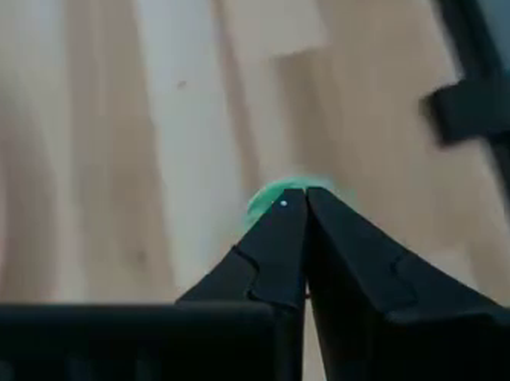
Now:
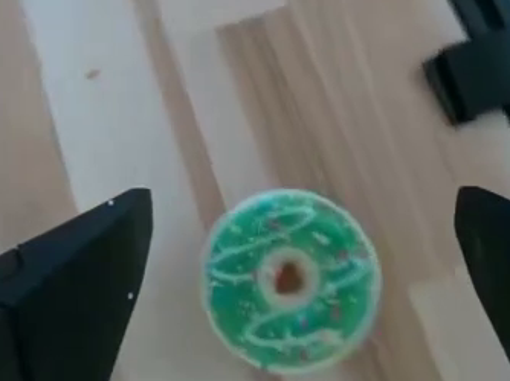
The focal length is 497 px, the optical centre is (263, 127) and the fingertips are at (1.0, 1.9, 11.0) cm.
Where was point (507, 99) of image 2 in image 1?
[490, 129]
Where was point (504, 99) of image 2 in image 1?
[488, 128]
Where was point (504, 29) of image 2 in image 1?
[492, 77]
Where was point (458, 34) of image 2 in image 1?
[452, 78]
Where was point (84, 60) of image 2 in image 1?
[176, 73]
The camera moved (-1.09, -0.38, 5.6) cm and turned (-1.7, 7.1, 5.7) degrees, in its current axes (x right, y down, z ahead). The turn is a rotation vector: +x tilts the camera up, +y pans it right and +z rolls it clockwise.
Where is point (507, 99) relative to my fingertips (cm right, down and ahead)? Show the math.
In image 1: (490, 129)
Lens distortion: small
Corrected for the turn = (490, 129) rotated by (1.7, -7.1, -5.7) degrees = (418, 96)
Parallax in x = 418 − 507 = -89 px
Pixels from centre = 418 − 263 = 155 px
Depth = (focal length × move right − pixels from centre × move ahead) / parallax = (497 × (-1.09) − 155 × 5.6) / (-89) = (-541.73 − 868) / (-89) = -1409.73 / (-89) = 15.8 cm
Right of the camera = (x − centre x) × depth / focal length = (507 − 263) × 15.8 / 497 = 7.8 cm
Down from the camera = (y − centre y) × depth / focal length = (99 − 127) × 15.8 / 497 = -0.9 cm
From the fingertips = (right, down, depth) − fingertips = (7.8, -0.9, 15.8) − (1.0, 1.9, 11.0) = (6.8, -2.8, 4.8) cm
Between the fingers? no
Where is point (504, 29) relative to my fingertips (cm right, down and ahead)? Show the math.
In image 1: (492, 77)
Lens distortion: small
Corrected for the turn = (492, 77) rotated by (1.7, -7.1, -5.7) degrees = (415, 46)
Parallax in x = 415 − 504 = -89 px
Pixels from centre = 415 − 263 = 152 px
Depth = (focal length × move right − pixels from centre × move ahead) / parallax = (497 × (-1.09) − 152 × 5.6) / (-89) = (-541.73 − 851.2) / (-89) = -1392.93 / (-89) = 15.7 cm
Right of the camera = (x − centre x) × depth / focal length = (504 − 263) × 15.7 / 497 = 7.6 cm
Down from the camera = (y − centre y) × depth / focal length = (29 − 127) × 15.7 / 497 = -3.1 cm
From the fingertips = (right, down, depth) − fingertips = (7.6, -3.1, 15.7) − (1.0, 1.9, 11.0) = (6.6, -5.0, 4.7) cm
Between the fingers? no
